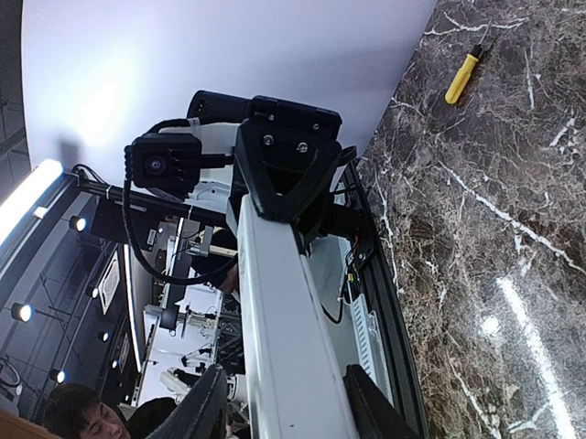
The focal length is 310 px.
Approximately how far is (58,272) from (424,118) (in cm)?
466.1

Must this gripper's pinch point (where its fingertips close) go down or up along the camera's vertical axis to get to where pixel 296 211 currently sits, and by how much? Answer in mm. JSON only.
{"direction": "up", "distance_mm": 56}

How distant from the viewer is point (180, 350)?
3.38 metres

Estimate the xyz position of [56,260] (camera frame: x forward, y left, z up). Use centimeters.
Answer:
(350.6, 312.4, -54.8)

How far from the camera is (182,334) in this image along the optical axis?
3402 mm

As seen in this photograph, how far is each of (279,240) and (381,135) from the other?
0.57 metres

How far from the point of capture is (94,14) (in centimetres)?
49.6

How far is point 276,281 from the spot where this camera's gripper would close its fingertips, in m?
0.04

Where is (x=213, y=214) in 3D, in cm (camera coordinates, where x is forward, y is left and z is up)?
(87.2, 19.8, 1.6)

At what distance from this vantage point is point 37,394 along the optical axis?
2.76 m

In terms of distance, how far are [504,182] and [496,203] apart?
0.084ft

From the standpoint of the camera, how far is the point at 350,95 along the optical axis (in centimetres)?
64.4

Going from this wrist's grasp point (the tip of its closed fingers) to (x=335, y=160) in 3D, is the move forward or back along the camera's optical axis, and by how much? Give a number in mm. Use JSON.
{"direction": "forward", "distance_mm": 95}

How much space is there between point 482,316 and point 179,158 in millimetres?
324

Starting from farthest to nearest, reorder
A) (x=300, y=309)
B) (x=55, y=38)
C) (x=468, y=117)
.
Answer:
(x=55, y=38) → (x=468, y=117) → (x=300, y=309)

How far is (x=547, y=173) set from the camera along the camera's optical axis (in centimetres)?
23.0

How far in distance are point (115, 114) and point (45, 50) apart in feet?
0.86

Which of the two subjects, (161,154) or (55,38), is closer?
(161,154)

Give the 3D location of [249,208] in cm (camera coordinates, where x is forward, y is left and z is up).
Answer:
(15.2, 1.7, 0.6)

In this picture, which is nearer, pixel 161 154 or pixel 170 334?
pixel 161 154

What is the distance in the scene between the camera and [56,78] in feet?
1.92

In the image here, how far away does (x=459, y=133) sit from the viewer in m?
0.38

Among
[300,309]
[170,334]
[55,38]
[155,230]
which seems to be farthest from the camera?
[170,334]

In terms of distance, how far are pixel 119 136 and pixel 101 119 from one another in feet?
0.22

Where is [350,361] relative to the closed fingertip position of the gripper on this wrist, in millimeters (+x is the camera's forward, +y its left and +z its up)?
(420, -118, -200)

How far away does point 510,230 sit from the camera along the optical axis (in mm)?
267

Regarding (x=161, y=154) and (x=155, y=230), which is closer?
(x=161, y=154)
